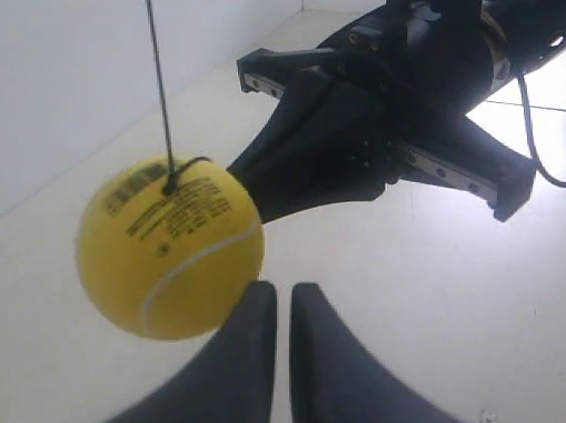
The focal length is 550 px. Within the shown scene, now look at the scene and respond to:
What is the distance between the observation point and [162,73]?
714 mm

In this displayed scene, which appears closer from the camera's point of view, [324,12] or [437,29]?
[437,29]

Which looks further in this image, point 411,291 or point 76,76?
point 76,76

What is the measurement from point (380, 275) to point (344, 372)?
357mm

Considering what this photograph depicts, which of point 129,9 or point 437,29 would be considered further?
point 129,9

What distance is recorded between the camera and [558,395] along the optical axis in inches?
13.11

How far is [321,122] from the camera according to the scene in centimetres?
21.0

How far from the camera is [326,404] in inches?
2.73

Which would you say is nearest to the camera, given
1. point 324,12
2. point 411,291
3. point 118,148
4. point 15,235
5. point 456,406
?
point 456,406

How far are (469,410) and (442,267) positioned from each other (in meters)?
0.129

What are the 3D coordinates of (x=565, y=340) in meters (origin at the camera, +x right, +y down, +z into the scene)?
(0.188, 0.086, 0.367)

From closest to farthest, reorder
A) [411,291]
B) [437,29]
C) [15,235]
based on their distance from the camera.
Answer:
[437,29], [411,291], [15,235]

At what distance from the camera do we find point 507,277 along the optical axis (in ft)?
1.377

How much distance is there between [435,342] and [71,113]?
42.7 cm

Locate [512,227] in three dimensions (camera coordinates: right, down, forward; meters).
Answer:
(0.196, 0.013, 0.470)

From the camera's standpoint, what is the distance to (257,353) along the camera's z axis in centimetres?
8.5

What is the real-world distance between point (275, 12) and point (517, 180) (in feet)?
2.874

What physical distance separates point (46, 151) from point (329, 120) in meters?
0.432

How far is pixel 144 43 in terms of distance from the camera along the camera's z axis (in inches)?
25.88

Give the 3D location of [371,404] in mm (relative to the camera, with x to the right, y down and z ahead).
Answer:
(11, 24, 69)

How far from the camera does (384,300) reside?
0.407m

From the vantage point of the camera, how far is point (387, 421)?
64 mm

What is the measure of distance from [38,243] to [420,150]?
0.397 metres
